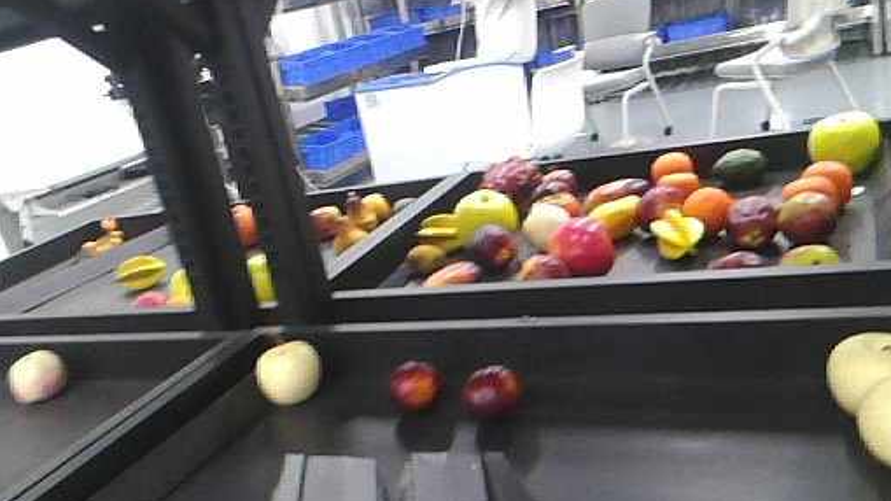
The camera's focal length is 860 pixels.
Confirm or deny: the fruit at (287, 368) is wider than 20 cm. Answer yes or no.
No.
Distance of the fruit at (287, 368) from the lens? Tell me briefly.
I'd say 110.3 cm.
